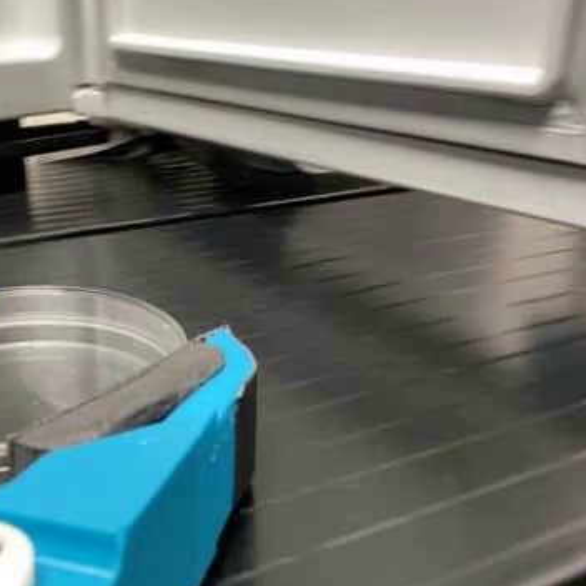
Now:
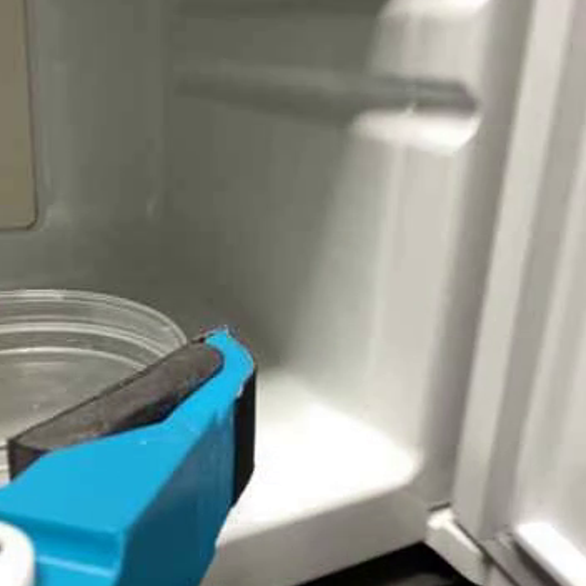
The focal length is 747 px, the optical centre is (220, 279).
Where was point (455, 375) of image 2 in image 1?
out of view
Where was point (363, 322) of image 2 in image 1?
out of view
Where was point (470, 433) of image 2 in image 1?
[85, 11]
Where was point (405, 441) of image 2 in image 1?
[48, 33]
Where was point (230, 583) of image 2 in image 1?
out of view
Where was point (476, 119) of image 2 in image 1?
out of view
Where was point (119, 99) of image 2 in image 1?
out of view
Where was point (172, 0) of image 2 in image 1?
out of view
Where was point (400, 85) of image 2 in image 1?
out of view
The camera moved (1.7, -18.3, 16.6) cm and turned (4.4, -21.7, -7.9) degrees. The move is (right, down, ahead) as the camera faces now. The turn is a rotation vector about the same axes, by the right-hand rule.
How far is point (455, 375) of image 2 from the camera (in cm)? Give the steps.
In image 1: out of view, so can't triangulate
Depth by eye ≈ 29.2 cm
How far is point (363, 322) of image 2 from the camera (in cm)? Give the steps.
In image 1: out of view, so can't triangulate
Depth by eye ≈ 32.4 cm
